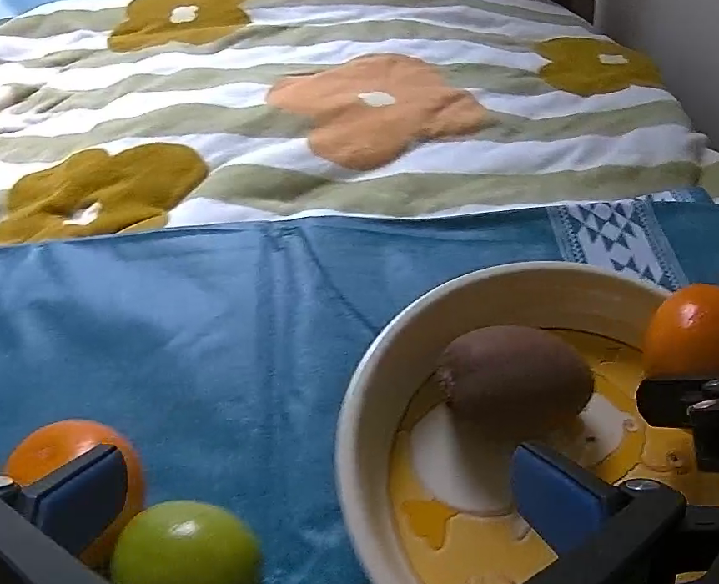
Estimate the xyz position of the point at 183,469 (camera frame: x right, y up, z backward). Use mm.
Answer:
(-74, -75, -247)

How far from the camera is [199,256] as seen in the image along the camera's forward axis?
33.8 centimetres

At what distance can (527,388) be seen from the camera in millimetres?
237

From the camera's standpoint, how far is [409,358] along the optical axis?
0.861 feet

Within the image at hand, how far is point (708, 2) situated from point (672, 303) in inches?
39.77

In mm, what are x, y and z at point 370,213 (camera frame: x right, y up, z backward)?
(13, 87, -685)

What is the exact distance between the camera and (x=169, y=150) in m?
0.732

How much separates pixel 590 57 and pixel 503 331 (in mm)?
864

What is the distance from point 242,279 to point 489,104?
2.050ft

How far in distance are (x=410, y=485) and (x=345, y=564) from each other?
0.042 m

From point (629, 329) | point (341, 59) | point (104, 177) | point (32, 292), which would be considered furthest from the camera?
point (341, 59)

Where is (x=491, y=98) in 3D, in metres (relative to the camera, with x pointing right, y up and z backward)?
(0.192, 0.278, -0.853)

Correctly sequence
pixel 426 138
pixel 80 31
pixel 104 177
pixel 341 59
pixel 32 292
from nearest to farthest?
1. pixel 32 292
2. pixel 104 177
3. pixel 426 138
4. pixel 341 59
5. pixel 80 31

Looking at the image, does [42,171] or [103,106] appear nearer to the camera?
[42,171]

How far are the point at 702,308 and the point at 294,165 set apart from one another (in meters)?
0.572

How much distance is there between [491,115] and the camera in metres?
0.818

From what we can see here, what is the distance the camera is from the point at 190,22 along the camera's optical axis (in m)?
1.015

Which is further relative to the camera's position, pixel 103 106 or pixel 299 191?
pixel 103 106

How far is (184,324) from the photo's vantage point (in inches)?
11.93

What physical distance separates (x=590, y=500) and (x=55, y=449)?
18.3cm

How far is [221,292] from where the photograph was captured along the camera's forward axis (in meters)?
0.319

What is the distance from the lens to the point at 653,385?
214mm

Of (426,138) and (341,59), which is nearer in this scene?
(426,138)
